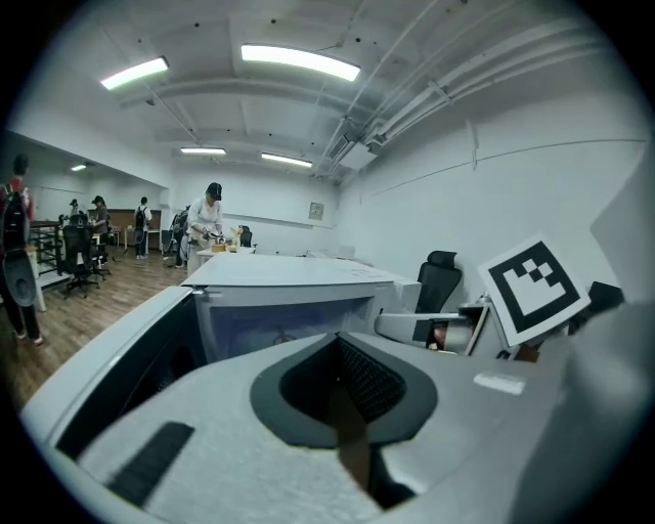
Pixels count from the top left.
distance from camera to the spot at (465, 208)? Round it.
4 ft

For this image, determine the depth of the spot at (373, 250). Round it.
10 ft

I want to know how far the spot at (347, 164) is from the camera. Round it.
11 ft

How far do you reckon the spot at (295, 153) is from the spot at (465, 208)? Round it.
14 ft

